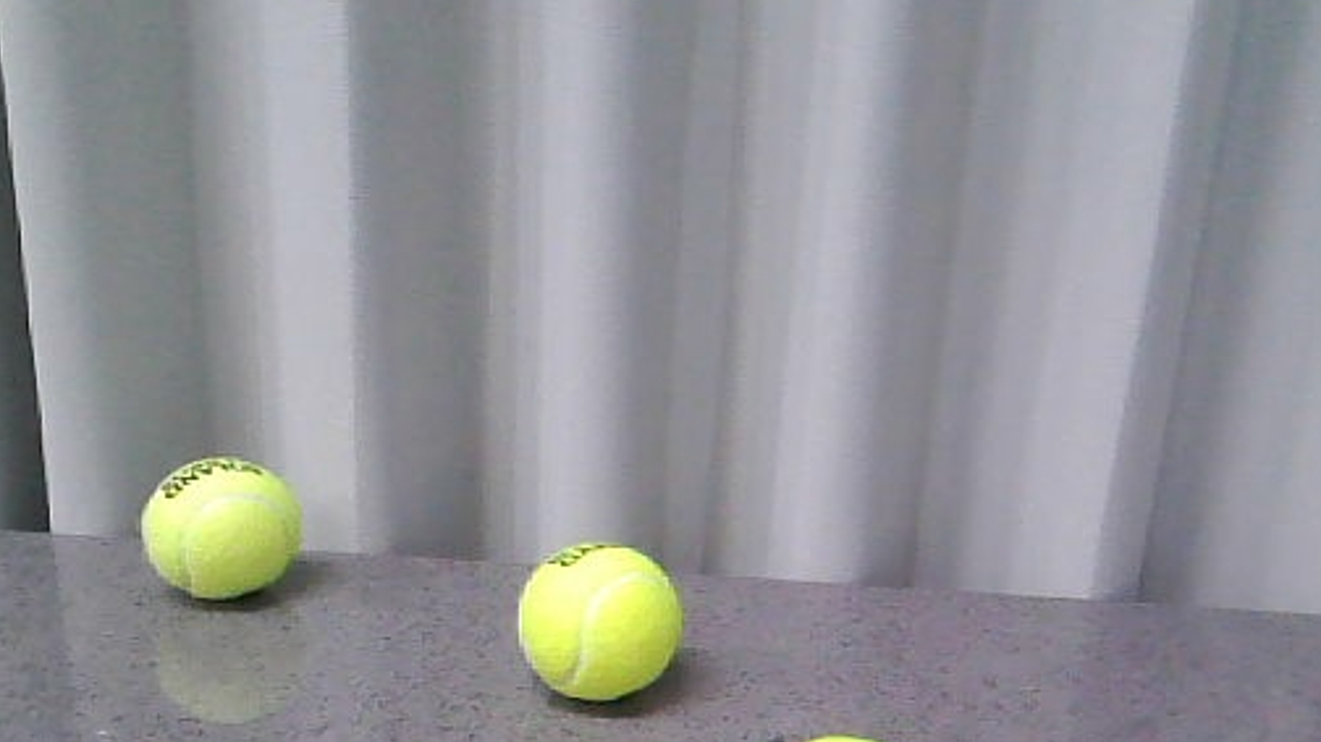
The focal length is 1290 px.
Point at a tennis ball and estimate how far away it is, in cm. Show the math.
Location: (598, 604)
Endpoints: (520, 622), (680, 622)
Size in the image = 680 - 520 = 160 px
Physical size ≈ 6.6 cm
Distance from the camera = focal length × physical size / size in the image = 1290 × 6.6 / 160 = 53.2 cm
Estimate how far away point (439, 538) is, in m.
0.71
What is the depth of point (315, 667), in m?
0.56
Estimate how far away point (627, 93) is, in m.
0.62
